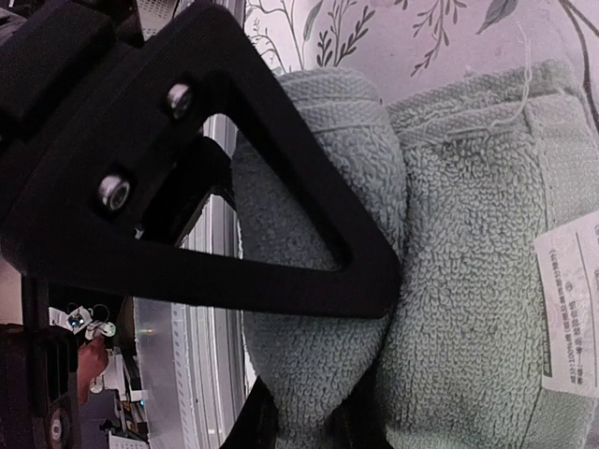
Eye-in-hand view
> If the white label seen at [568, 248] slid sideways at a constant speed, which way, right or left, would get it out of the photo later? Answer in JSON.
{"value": "left"}
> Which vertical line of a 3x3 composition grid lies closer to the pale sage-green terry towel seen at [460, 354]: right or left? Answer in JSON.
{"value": "right"}
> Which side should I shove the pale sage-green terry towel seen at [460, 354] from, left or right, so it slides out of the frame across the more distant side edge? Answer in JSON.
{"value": "right"}
